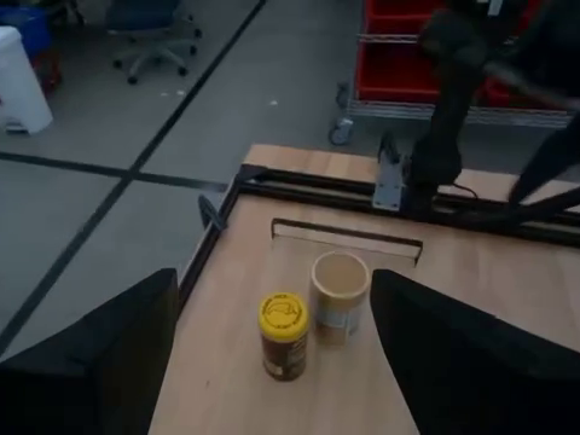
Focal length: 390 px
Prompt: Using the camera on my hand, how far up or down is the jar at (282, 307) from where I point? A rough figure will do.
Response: Down by 149 millimetres.

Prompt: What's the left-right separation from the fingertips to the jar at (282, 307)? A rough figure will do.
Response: Right by 28 millimetres.

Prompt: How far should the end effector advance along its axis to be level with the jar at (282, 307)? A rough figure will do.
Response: 226 millimetres.

